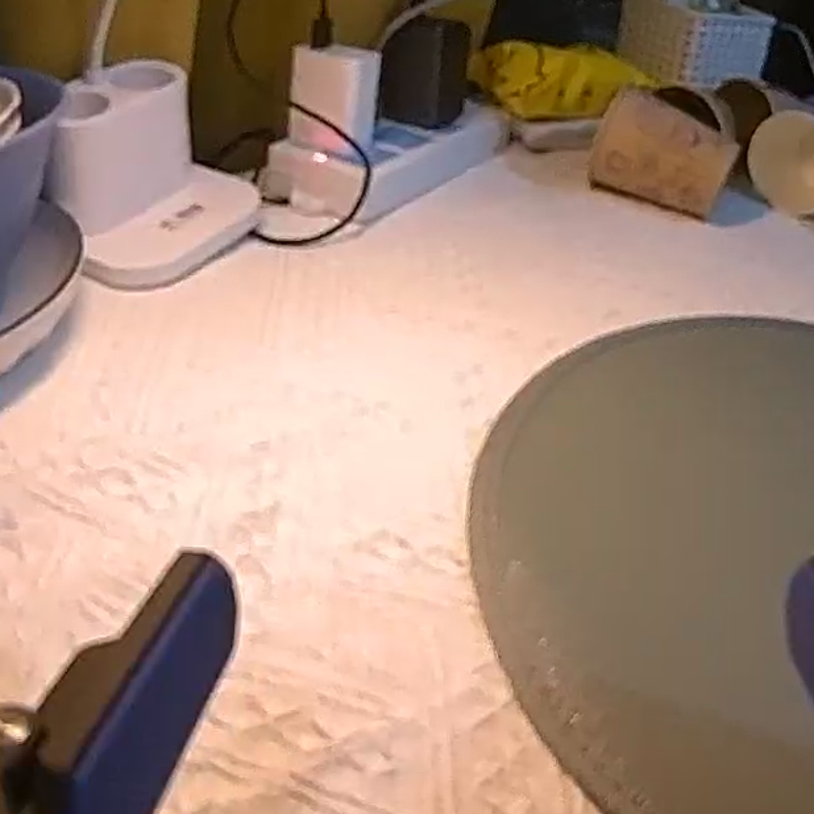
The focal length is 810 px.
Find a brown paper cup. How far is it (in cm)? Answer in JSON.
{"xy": [652, 153], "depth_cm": 48.3}
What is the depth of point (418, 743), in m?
0.18
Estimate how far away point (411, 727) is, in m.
0.19
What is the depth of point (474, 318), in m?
0.36
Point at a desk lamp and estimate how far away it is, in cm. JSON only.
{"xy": [148, 241], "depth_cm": 35.0}
